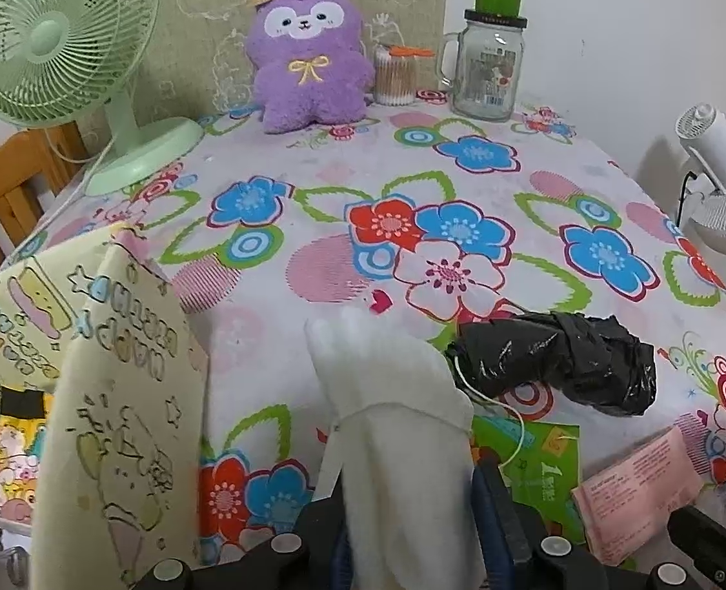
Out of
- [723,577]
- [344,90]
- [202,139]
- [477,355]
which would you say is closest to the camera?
[723,577]

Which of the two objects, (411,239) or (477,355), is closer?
(477,355)

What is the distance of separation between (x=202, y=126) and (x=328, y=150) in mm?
239

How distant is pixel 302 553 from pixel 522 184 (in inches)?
13.30

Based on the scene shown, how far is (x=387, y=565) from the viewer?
7.9 cm

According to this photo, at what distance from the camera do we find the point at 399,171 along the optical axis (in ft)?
1.13

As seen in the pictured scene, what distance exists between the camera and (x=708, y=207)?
1.636ft

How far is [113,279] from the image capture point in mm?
120

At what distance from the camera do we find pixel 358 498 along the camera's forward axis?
3.32 inches

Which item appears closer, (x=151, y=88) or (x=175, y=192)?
(x=175, y=192)

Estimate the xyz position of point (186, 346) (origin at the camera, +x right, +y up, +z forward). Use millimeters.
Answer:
(-84, -21, 175)

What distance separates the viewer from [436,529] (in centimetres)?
8.6

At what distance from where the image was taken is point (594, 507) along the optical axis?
11.8 centimetres

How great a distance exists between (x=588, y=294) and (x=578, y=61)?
515 millimetres

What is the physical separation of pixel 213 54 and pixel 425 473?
0.59 m

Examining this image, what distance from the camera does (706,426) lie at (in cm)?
15.5

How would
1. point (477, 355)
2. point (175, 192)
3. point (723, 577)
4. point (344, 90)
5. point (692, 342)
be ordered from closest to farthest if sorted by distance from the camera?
point (723, 577) → point (477, 355) → point (692, 342) → point (175, 192) → point (344, 90)

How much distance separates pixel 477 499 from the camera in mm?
90

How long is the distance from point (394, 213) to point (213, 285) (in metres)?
0.14

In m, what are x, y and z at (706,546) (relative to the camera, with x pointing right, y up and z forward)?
(0.124, -0.086, 0.080)

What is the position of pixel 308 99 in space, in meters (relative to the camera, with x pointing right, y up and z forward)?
(-0.066, 0.220, 0.405)

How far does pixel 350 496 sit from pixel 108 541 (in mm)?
71

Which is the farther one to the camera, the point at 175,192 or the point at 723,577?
the point at 175,192
